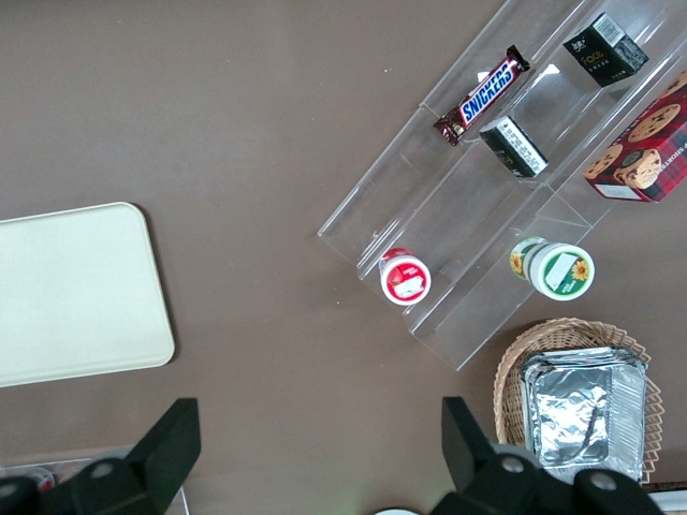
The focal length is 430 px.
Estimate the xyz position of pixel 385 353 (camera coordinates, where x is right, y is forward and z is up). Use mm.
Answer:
(55, 650, -152)

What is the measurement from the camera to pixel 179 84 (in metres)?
0.58

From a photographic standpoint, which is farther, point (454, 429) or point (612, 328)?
point (612, 328)

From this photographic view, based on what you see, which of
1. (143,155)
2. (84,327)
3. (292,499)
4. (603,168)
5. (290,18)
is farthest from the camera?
(292,499)

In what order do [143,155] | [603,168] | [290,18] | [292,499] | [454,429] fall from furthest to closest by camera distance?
[292,499] > [143,155] > [290,18] > [603,168] > [454,429]

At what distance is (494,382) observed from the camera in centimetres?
64.9

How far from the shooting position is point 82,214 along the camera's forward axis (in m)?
0.62

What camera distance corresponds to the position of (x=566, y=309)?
0.63 meters

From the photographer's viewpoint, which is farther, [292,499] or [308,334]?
[292,499]

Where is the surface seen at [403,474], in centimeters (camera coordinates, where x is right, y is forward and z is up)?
(8.5, 68.7, -35.5)

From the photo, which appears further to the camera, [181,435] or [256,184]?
[256,184]

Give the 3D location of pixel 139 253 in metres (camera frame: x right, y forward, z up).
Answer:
(-0.309, 0.627, 0.001)

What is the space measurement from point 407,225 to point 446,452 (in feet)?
1.61

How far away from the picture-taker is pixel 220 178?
1.993 ft

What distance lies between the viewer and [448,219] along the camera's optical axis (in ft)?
2.00

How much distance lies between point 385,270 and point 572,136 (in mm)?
344

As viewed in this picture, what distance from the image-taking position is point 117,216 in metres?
0.62

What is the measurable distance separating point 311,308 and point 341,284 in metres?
0.06

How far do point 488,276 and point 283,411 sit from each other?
0.38 m

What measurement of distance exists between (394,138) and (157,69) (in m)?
0.34

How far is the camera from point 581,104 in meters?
0.57

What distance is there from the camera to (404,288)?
16.32 inches
